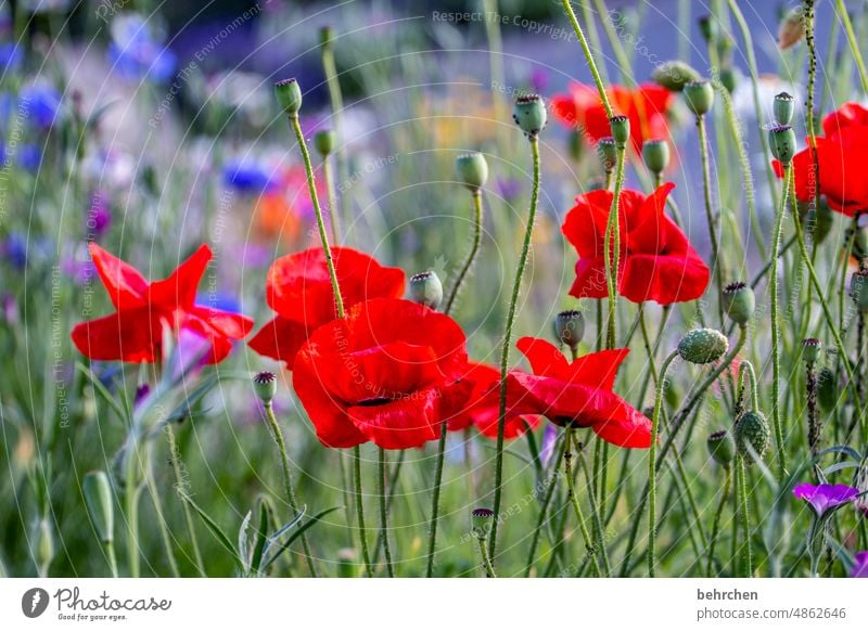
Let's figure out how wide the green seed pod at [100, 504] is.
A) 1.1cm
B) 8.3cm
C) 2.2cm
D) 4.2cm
A
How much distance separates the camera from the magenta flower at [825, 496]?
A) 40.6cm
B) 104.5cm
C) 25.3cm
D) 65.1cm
D
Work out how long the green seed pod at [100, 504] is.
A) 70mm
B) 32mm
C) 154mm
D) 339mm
B
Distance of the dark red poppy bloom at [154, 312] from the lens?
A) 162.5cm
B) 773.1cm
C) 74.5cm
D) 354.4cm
C
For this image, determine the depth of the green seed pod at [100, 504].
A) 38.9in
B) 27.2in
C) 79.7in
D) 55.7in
B
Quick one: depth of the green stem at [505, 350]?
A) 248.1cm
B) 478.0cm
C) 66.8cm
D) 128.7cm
C
